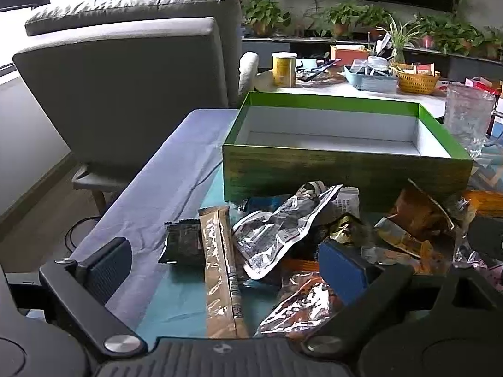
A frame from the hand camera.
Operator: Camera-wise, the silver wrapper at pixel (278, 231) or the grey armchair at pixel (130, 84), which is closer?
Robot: The silver wrapper
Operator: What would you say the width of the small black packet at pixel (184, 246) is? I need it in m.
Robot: About 0.03 m
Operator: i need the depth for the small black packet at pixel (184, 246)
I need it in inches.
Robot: About 12 in
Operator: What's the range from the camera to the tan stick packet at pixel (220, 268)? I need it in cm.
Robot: About 27 cm
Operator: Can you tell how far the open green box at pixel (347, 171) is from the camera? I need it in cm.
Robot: About 33 cm
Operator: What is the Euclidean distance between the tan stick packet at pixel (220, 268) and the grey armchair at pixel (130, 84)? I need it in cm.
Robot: About 65 cm
